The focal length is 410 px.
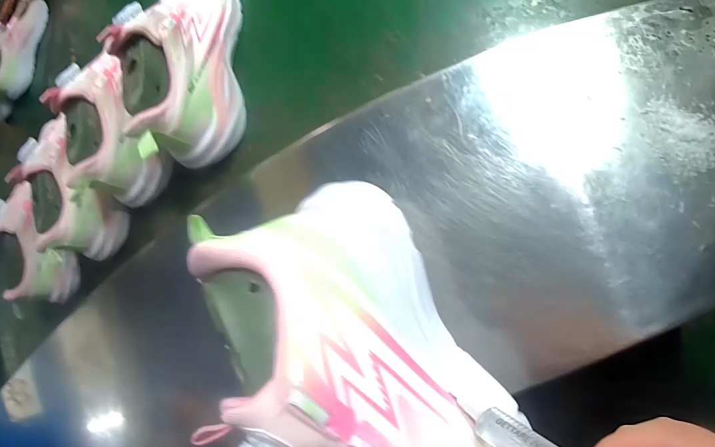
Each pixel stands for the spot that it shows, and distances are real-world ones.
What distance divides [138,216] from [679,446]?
48.2 centimetres

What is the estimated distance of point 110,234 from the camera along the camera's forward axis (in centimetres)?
39.5

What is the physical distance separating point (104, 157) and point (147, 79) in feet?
0.298

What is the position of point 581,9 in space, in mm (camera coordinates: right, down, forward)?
(172, -187, 273)

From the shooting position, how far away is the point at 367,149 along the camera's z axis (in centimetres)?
29.8

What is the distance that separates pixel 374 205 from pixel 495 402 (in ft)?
0.422

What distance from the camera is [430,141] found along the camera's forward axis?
282 mm

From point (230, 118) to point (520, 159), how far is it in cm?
24.6

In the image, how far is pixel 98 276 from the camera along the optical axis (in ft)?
1.397

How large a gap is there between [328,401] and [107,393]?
1.271 ft

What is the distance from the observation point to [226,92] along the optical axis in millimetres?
345

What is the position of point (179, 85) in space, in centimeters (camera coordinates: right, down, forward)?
(-15.0, -11.7, 30.7)

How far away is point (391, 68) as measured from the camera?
12.79 inches

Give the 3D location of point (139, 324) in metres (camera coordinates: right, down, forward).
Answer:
(-0.237, 0.096, 0.386)

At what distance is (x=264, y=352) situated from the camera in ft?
0.627

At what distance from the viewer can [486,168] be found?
0.268m

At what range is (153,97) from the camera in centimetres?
29.1
